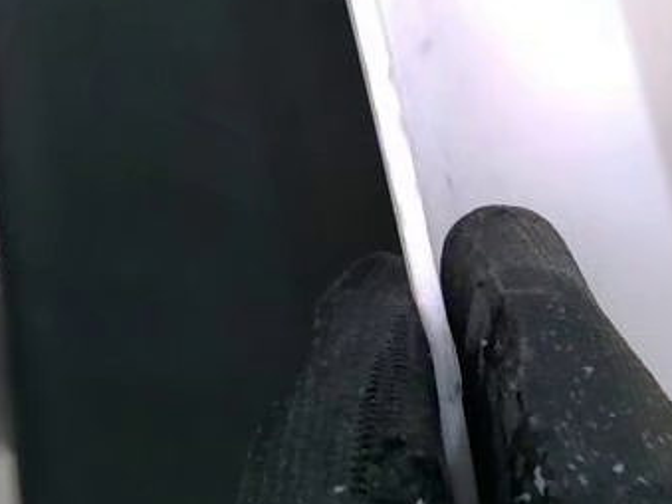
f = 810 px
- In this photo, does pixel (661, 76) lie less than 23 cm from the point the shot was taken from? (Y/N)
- Y
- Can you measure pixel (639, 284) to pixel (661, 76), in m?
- Straight line: 0.043 m.
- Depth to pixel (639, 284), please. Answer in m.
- I'd estimate 0.148 m.
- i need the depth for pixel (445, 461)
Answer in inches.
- I'd say 2.8 in.
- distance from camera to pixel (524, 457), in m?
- Maybe 0.063 m.
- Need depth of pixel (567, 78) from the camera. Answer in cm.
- The camera is 15.6 cm from pixel (567, 78).
